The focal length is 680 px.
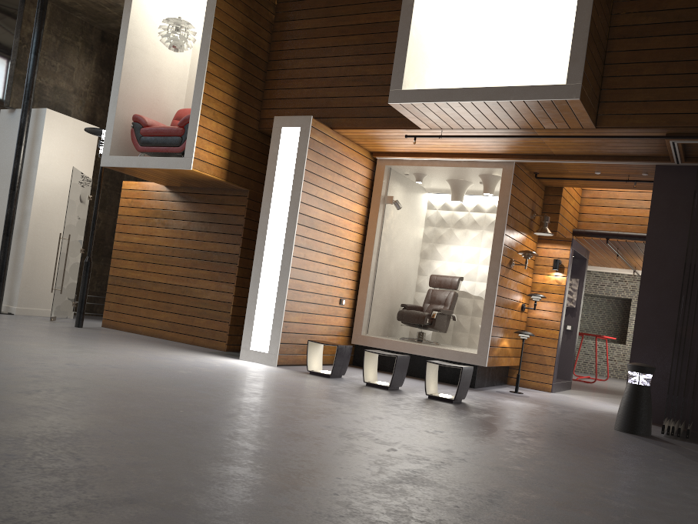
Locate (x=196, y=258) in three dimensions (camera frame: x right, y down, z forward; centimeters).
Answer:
(-216, -4, 967)

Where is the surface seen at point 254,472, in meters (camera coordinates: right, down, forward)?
(-0.45, 1.01, 3.21)

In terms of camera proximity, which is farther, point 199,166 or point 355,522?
point 199,166

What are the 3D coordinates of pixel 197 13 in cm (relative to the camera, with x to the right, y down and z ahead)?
(-223, -366, 1026)

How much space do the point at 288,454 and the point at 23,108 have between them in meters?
8.85

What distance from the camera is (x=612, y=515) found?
3.35 m

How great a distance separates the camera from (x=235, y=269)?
930 cm

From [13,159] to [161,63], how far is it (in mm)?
3122

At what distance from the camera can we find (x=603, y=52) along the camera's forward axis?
7213mm

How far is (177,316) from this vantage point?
971 centimetres

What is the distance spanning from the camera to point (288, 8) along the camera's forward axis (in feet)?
30.9

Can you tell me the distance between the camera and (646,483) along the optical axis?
4255mm

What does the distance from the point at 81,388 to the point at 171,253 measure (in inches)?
205

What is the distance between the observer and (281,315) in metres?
8.26

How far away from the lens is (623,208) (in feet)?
36.6

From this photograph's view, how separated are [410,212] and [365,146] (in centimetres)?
165

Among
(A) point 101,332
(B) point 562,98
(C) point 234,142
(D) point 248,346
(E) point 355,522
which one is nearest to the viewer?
(E) point 355,522

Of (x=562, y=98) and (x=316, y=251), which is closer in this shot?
(x=562, y=98)

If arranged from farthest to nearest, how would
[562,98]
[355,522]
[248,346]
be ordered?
1. [248,346]
2. [562,98]
3. [355,522]

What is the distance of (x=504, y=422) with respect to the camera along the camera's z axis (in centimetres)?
617

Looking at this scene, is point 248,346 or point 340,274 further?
point 340,274

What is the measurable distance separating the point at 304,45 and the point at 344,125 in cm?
135

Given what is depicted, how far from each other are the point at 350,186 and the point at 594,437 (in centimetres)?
479
